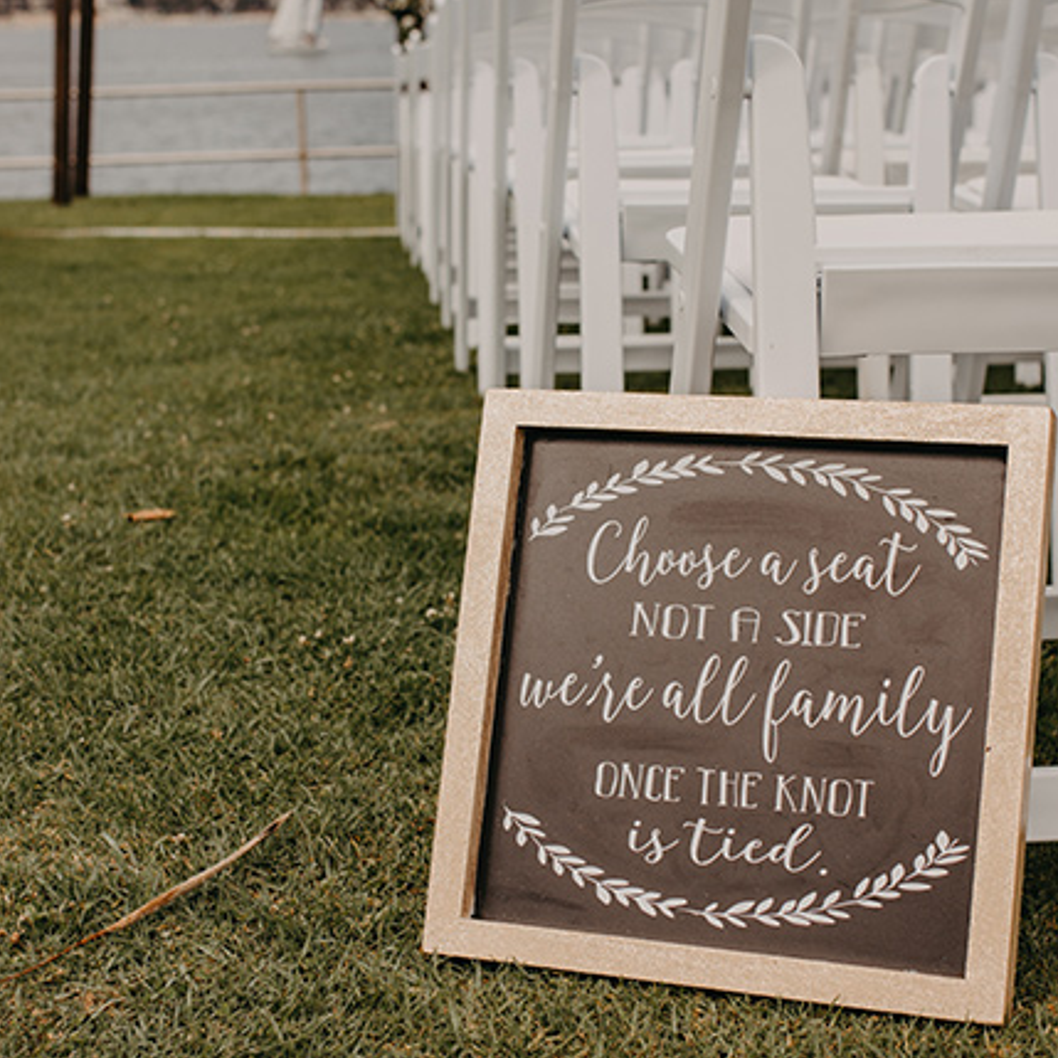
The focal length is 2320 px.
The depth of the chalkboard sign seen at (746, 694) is 1.50 meters.
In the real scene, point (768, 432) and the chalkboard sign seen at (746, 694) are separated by 0.17 meters, point to point.
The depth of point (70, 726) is 1.60 meters.
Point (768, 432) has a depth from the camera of 1.51 meters.
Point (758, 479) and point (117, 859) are 0.49 meters apart.
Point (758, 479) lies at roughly 1.51 meters from the camera.
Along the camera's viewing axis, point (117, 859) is 1.54 meters out.
